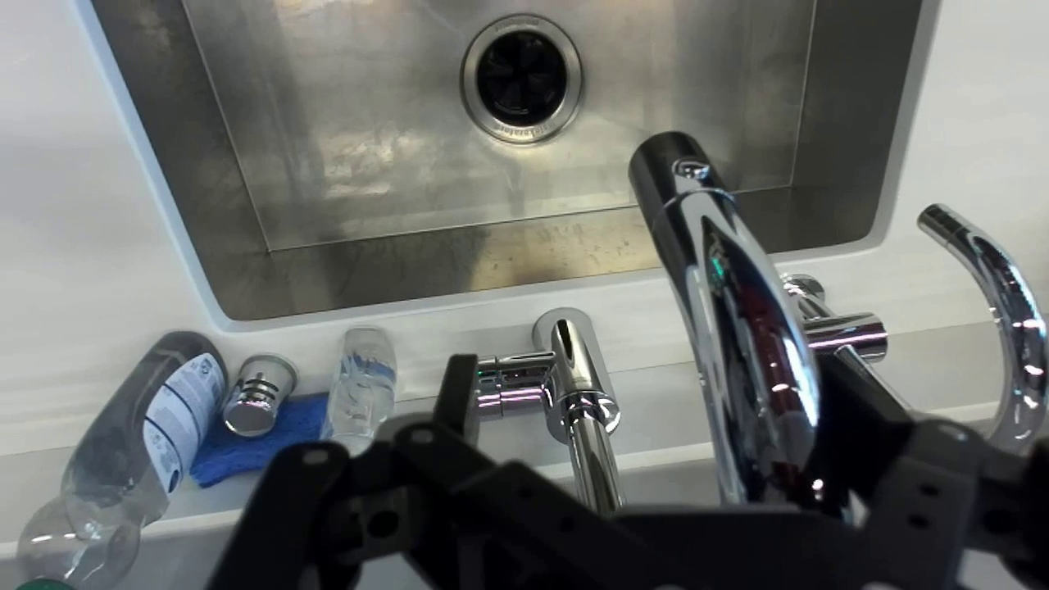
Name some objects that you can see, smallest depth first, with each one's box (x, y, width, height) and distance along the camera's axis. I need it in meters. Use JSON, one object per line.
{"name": "chrome faucet", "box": [918, 204, 131, 248], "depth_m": 0.294}
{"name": "clear plastic bottle", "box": [17, 332, 210, 258], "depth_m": 0.365}
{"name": "chrome faucet", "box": [475, 308, 149, 207], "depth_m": 0.443}
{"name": "clear plastic bottle", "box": [320, 328, 77, 128], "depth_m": 0.453}
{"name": "blue sponge", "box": [190, 395, 138, 93], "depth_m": 0.465}
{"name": "chrome cylindrical cap", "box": [223, 354, 74, 83], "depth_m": 0.478}
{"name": "chrome faucet", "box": [783, 274, 133, 141], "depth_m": 0.513}
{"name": "metal sink drain", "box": [461, 15, 122, 129], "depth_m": 0.587}
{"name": "stainless steel sink", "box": [93, 0, 828, 320], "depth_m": 0.596}

